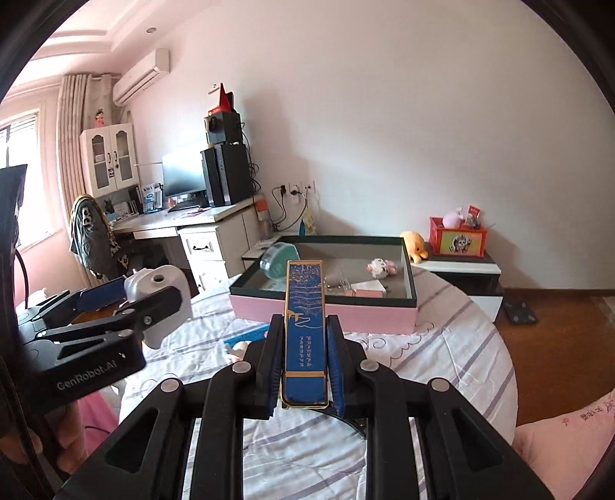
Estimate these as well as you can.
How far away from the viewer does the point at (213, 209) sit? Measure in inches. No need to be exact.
50 in.
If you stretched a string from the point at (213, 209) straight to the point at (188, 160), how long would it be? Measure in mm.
542 mm.
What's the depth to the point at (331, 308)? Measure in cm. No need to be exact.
30 cm.
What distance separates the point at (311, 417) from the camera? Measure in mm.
200 mm.
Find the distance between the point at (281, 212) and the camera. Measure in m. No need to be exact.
1.53 m.
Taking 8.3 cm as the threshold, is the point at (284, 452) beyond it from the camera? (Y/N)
Y.
